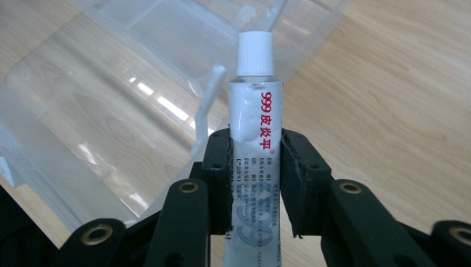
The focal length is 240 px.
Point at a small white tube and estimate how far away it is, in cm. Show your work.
Position in the image: (252, 239)
Opposite edges: (233, 149), (279, 149)
Size in pixels = 279 - 233 = 46 px
Physical size ≈ 1.8 cm
Depth = focal length · physical size / size in pixels = 240 · 1.8 / 46 = 9.4 cm
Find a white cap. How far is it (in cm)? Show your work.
Position in the image: (256, 47)
Opposite edges: (254, 31), (254, 75)
Size in pixels = 75 - 31 = 44 px
Physical size ≈ 1.6 cm
Depth = focal length · physical size / size in pixels = 240 · 1.6 / 44 = 8.7 cm
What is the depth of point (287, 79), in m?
0.305
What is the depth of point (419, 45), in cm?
31.4
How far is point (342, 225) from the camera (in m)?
0.060
